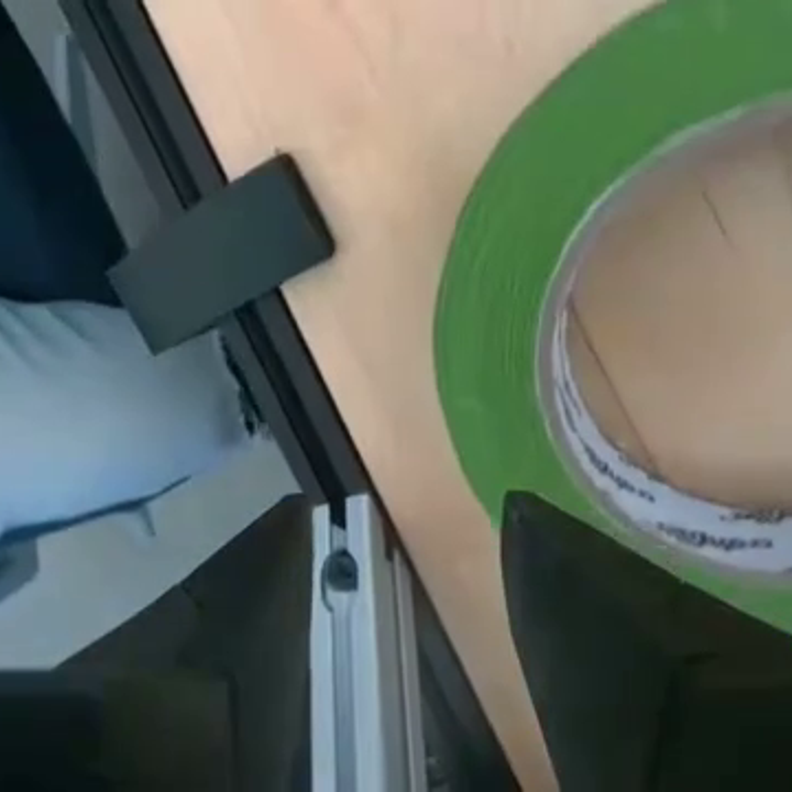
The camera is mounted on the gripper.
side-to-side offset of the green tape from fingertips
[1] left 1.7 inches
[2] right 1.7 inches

2

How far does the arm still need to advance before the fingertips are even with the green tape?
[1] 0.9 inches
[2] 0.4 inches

1

